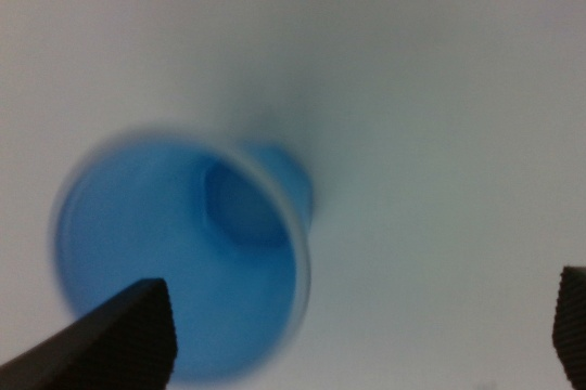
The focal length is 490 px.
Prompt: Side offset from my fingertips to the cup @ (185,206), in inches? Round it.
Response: For the cup @ (185,206): 3 in to the left.

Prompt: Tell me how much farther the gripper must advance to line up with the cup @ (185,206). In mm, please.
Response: I'd say 77 mm.

